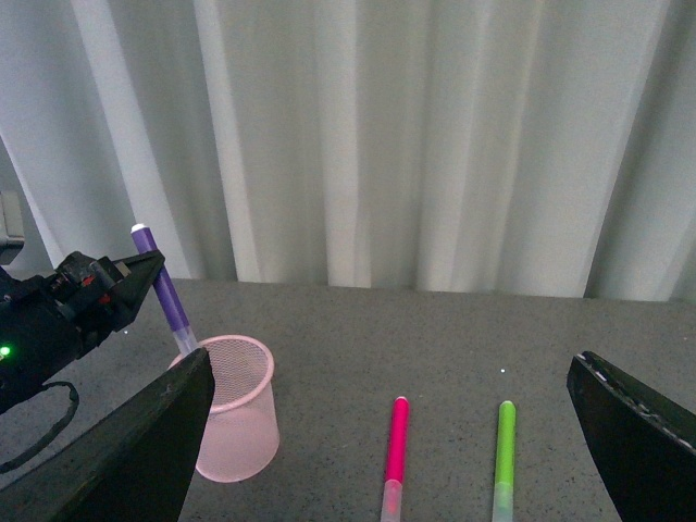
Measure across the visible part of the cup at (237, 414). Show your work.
Real span: about 12.5 cm
Edges: (236, 481), (240, 337)
Apparent span = sqrt((240 - 236)^2 + (481 - 337)^2) = 144 px
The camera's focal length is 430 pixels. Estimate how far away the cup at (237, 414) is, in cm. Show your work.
Distance from the camera = focal length * real span / apparent span = 430 * 12.5 / 144 = 37.3 cm
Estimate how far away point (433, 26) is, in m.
0.503
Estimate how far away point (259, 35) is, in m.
0.504
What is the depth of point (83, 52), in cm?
54.7
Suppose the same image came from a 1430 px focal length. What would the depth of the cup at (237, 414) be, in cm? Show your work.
Distance from the camera = focal length * real span / apparent span = 1430 * 12.5 / 144 = 124.1 cm
